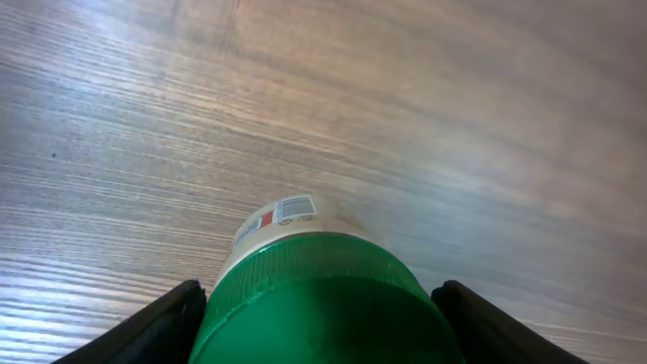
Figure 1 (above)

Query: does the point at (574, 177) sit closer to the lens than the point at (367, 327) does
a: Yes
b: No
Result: b
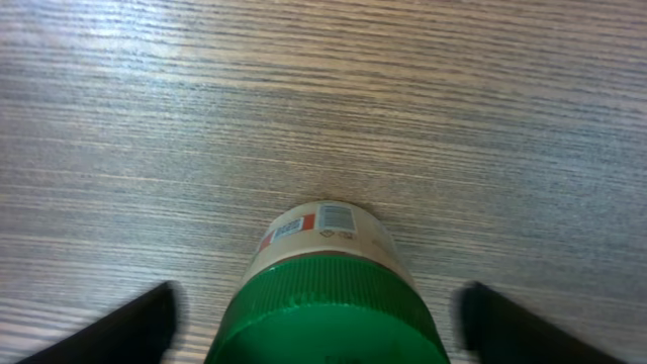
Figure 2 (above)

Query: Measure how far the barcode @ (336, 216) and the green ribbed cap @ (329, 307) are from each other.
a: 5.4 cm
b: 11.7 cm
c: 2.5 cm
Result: a
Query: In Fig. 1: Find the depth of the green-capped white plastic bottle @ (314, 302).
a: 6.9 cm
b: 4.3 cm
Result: a
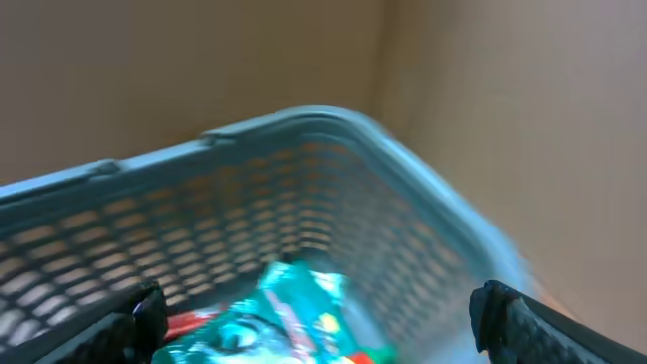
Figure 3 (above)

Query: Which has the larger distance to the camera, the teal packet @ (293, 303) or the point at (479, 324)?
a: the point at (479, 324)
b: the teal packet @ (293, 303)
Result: b
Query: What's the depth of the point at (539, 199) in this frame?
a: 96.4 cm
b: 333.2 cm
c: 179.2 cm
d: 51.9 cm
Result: d
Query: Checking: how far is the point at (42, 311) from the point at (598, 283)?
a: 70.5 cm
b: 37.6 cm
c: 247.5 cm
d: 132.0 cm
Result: a
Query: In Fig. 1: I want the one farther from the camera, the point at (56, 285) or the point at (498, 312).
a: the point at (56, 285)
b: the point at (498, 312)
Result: a
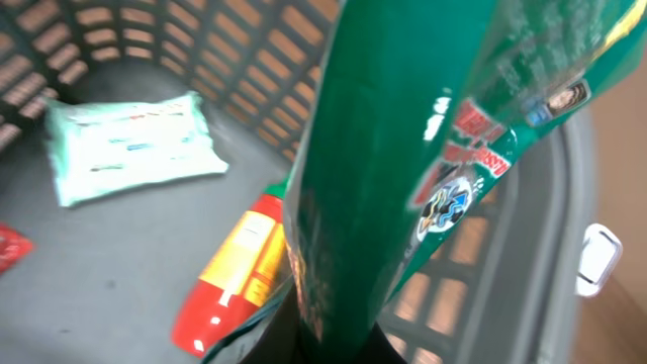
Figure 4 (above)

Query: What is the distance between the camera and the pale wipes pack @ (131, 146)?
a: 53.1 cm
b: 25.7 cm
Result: b
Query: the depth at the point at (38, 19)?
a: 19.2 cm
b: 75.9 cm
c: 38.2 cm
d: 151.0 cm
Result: a
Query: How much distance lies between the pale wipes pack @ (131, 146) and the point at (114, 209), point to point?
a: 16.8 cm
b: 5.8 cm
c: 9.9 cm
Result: b
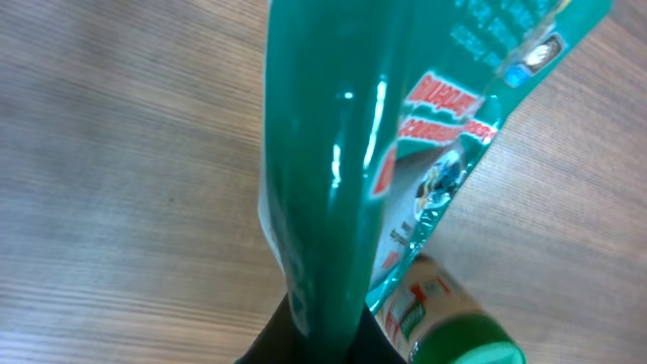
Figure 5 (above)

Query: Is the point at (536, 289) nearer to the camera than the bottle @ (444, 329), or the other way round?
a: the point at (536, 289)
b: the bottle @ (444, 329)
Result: b
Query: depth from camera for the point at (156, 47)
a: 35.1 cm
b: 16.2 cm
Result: b
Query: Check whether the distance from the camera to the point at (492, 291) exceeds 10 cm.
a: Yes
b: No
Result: a
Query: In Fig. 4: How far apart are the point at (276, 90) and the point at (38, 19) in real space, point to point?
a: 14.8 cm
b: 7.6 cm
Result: a
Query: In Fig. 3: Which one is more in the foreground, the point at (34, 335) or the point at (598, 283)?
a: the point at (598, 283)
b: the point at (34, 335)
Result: b
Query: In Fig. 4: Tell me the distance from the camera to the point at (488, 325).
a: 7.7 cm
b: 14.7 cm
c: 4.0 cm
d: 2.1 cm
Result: b
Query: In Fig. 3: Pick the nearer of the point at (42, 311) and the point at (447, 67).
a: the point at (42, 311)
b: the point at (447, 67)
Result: a
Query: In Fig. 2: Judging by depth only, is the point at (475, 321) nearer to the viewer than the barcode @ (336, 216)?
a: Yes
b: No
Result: a
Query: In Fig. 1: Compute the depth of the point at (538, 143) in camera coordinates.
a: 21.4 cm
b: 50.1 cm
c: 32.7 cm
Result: c
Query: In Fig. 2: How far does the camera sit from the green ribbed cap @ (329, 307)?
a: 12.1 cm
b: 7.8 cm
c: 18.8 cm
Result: b
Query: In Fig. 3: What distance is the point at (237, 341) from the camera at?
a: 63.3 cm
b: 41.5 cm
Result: b
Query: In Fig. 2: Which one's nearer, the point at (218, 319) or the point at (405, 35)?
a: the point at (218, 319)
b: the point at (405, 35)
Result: b
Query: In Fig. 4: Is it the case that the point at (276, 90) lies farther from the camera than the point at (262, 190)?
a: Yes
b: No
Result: b
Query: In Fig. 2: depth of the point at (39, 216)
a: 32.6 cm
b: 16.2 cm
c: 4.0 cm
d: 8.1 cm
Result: b
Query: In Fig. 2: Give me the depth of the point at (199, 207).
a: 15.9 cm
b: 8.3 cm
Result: a
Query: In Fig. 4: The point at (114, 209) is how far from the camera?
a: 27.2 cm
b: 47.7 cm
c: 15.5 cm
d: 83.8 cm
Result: a
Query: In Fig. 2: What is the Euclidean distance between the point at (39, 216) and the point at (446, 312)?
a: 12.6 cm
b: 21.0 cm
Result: b
